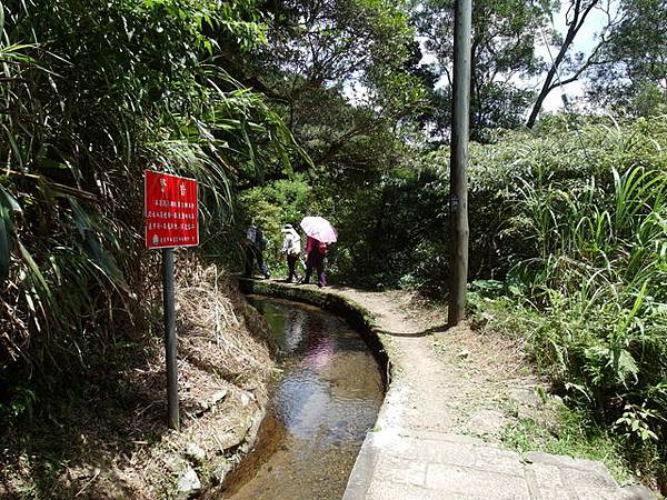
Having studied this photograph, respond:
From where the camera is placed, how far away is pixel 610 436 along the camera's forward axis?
122 inches

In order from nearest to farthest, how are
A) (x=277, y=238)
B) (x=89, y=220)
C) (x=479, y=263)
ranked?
(x=89, y=220) → (x=479, y=263) → (x=277, y=238)

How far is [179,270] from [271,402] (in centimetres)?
152

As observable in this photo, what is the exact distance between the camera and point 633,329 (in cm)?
346

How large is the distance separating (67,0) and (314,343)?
5037 millimetres

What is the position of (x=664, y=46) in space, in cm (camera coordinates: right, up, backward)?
(992, 612, -1360)

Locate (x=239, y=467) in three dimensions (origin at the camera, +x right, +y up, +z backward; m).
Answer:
(-0.66, -1.52, -3.17)

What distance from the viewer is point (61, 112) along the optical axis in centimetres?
241

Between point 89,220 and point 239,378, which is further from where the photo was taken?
point 239,378

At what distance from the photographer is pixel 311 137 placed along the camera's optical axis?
8766 millimetres

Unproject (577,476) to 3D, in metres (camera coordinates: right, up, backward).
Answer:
(1.40, -1.30, -2.60)

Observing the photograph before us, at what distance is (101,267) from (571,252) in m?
4.38

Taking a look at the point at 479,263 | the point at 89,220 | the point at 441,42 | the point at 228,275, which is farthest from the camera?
the point at 441,42

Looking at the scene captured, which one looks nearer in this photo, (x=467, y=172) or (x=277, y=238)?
(x=467, y=172)

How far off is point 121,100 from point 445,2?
46.4 ft

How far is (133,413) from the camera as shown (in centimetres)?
294

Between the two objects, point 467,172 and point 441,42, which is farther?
point 441,42

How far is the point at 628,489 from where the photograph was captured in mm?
2512

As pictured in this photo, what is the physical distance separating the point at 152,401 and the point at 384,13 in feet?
21.2

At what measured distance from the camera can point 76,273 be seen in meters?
2.35

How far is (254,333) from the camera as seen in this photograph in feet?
16.8

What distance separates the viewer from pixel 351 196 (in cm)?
1021

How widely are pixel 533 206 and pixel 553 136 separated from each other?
1.55 m
